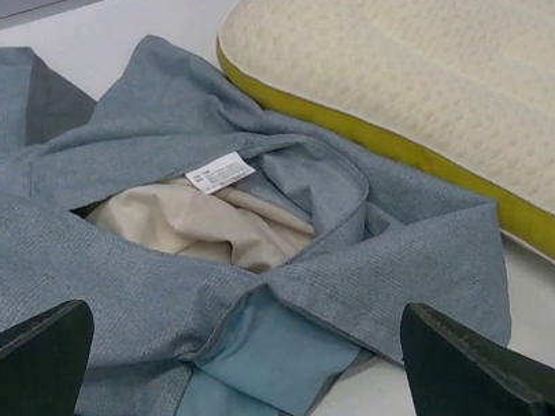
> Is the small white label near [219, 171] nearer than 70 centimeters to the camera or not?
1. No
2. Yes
2
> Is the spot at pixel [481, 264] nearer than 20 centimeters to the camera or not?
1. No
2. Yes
1
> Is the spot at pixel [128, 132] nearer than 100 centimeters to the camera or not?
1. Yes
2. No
1
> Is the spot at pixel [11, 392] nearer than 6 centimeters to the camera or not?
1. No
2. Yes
1
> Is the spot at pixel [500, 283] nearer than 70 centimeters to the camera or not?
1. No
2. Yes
2
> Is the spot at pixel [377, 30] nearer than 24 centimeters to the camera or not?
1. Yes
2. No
2
